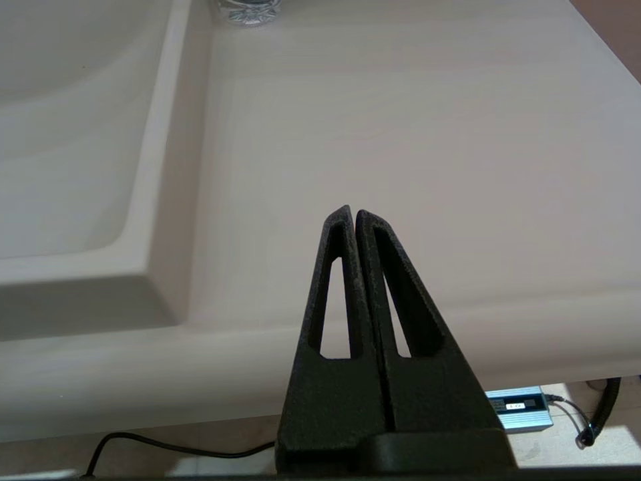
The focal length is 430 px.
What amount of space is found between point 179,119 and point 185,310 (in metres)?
0.116

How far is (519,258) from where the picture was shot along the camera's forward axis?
271 mm

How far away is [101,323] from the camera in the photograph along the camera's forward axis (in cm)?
21.8

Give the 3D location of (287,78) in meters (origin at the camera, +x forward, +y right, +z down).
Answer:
(0.400, -0.031, -0.150)

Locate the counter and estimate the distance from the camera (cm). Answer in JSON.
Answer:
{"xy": [431, 133], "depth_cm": 34.9}

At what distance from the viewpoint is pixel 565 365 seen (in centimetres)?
24.1

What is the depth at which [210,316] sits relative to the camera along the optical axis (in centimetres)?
24.7

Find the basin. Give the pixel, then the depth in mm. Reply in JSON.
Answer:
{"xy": [31, 166], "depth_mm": 374}

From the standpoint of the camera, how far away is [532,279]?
0.262m

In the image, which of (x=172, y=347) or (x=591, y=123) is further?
(x=591, y=123)

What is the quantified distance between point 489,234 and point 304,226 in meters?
0.123

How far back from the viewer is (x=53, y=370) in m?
0.216

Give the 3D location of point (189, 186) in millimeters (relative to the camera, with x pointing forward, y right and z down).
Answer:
(286, -86, -36)

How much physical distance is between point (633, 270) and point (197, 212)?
285mm

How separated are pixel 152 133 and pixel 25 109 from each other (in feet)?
0.960

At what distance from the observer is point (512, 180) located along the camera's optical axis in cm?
31.3

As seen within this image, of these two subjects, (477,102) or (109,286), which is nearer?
(109,286)

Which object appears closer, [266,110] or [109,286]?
[109,286]

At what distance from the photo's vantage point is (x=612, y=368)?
24.8 cm
